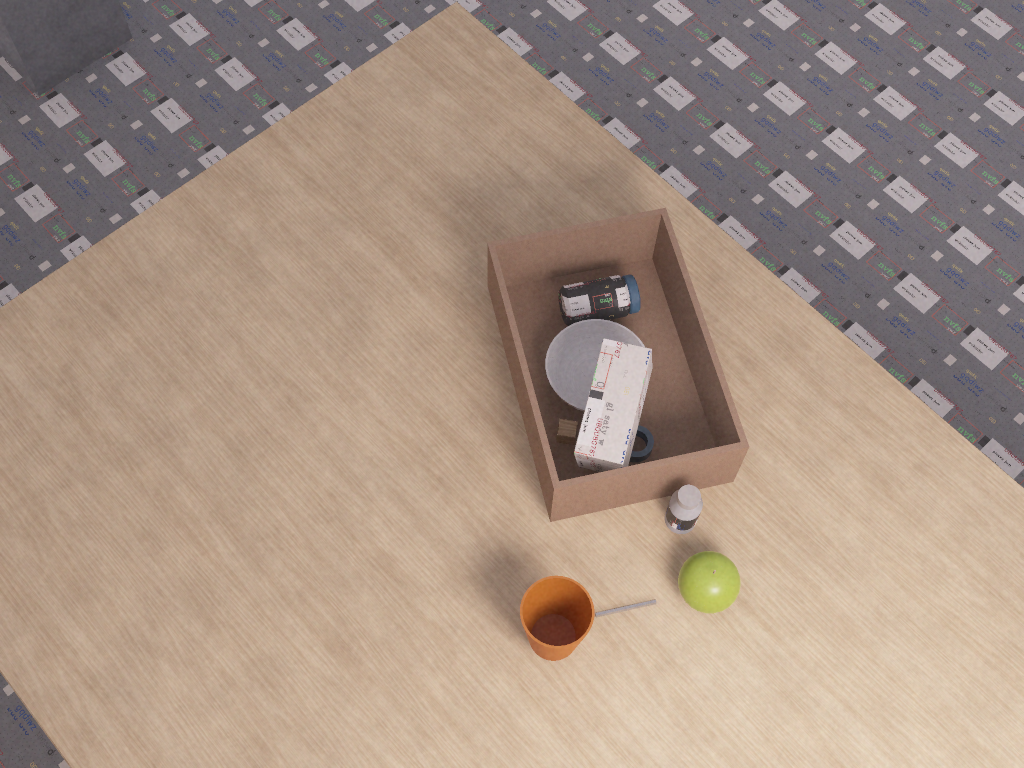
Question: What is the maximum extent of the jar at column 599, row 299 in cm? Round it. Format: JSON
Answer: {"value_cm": 11}

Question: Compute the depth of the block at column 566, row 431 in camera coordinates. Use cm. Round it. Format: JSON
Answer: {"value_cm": 172}

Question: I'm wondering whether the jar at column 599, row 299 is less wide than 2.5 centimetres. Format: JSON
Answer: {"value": false}

